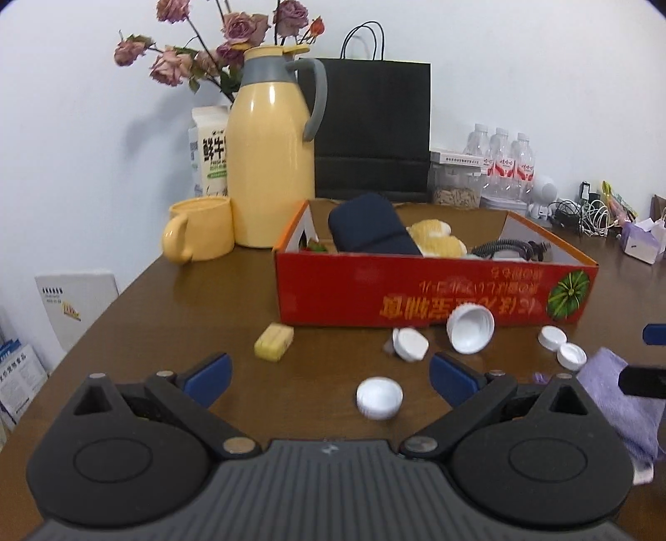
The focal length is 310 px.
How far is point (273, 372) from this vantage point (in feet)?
0.74

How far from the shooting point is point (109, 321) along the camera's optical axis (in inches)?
10.78

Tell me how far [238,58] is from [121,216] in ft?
1.76

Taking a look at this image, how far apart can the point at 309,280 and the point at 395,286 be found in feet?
0.23

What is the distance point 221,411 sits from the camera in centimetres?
18.6

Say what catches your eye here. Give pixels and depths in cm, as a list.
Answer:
- big brown table (175,291): 33.7 cm
- yellow jug (271,167): 41.6 cm

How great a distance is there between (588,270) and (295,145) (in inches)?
15.81

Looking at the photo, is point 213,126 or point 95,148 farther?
point 95,148

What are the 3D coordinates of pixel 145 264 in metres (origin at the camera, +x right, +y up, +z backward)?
(-0.510, 0.039, -0.740)

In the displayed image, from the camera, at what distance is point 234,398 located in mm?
198

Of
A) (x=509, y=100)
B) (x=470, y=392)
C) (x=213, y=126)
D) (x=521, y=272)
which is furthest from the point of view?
(x=509, y=100)

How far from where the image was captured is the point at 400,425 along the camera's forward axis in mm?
179

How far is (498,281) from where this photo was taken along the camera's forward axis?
244 millimetres

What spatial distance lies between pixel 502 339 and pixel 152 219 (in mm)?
781

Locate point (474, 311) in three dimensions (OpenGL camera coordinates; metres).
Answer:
(0.116, -0.027, -0.235)

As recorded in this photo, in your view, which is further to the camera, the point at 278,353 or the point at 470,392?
the point at 278,353

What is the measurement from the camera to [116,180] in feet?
2.10

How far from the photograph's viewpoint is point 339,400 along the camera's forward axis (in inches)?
7.90
